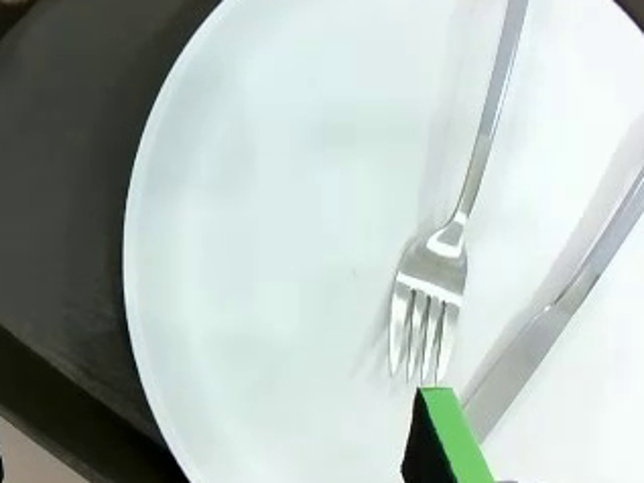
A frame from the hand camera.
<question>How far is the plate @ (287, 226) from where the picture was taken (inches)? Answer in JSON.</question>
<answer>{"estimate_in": 9.9}</answer>
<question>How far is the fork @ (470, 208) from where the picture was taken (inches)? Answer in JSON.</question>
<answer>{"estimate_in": 10.7}</answer>
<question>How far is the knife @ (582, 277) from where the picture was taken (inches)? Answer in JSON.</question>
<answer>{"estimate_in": 11.3}</answer>
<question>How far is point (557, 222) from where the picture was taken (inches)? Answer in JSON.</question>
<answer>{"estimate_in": 11.4}</answer>
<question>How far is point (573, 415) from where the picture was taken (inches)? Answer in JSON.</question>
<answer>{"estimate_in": 11.1}</answer>
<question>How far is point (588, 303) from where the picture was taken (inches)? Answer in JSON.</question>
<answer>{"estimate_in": 11.4}</answer>
